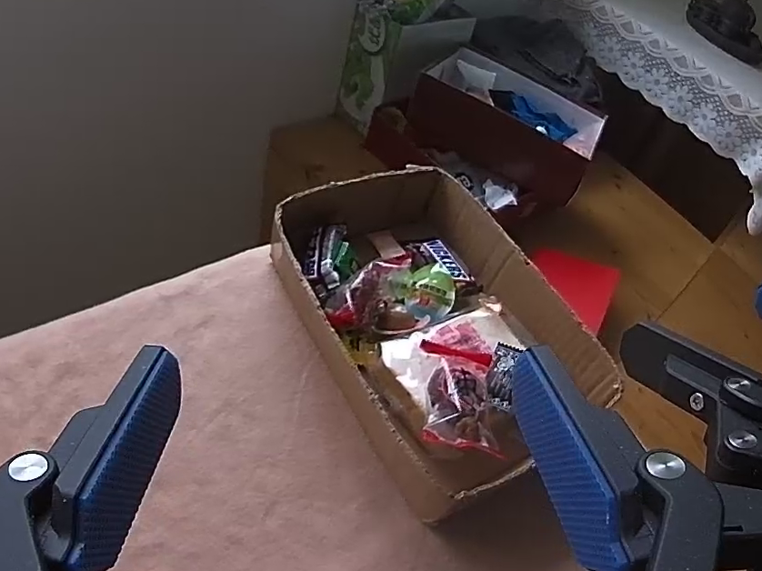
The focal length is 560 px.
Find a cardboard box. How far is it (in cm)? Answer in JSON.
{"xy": [450, 116], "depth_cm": 89.0}
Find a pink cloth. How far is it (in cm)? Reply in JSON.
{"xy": [274, 539], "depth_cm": 29.9}
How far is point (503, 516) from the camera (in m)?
0.328
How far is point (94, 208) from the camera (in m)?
0.859
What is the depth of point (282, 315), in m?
0.426
